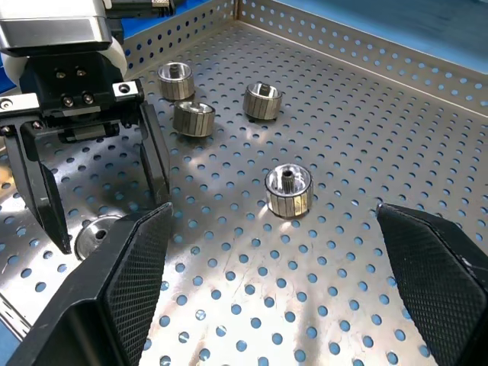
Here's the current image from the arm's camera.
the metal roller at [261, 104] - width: 3 centimeters
